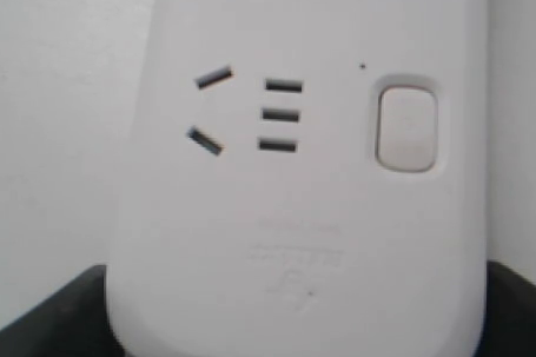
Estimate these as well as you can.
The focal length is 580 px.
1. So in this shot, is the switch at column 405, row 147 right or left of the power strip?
right
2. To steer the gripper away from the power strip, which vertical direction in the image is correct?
down
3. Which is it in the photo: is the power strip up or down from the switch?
down
